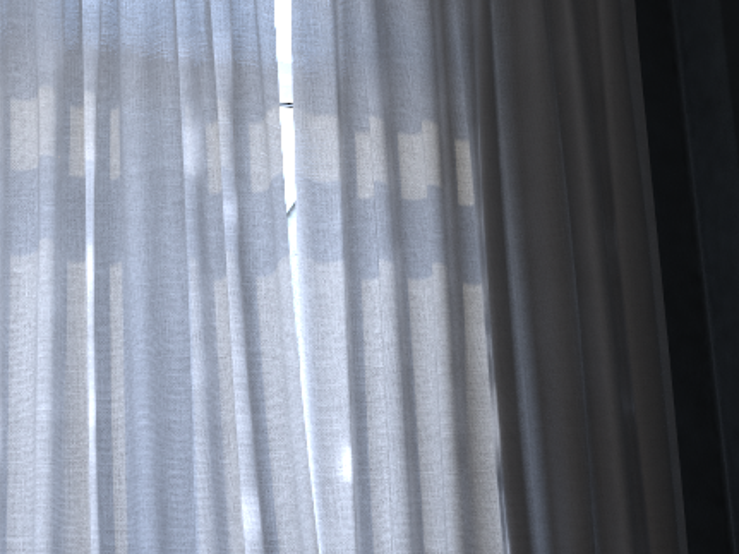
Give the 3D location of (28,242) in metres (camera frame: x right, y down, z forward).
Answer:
(-0.72, -0.07, 3.16)

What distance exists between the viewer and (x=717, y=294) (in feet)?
13.2

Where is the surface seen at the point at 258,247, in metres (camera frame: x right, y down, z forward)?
(-0.25, -0.06, 3.35)

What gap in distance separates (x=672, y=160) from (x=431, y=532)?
1332 millimetres

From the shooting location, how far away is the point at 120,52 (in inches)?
133

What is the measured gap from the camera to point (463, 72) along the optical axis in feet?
12.3

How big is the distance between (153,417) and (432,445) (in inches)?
25.0

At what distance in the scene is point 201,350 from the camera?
3.27 meters

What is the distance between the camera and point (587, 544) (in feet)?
11.5

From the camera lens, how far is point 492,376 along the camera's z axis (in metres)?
3.56

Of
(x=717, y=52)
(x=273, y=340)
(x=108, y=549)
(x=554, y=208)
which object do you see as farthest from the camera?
(x=717, y=52)

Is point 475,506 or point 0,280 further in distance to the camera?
point 475,506

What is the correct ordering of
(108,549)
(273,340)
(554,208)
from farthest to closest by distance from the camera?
(554,208) → (273,340) → (108,549)

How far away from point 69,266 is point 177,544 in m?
0.62

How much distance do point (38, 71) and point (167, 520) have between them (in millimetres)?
1024

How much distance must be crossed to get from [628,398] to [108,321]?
1.28m

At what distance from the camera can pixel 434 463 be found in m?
3.41

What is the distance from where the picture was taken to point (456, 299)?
355 cm

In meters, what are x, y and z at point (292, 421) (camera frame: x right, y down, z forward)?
(-0.17, 0.31, 3.32)

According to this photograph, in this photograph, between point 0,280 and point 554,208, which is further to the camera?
point 554,208

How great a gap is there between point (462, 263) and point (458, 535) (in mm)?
616

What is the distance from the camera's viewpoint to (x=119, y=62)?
11.0 ft

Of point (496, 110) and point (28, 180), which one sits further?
point (496, 110)
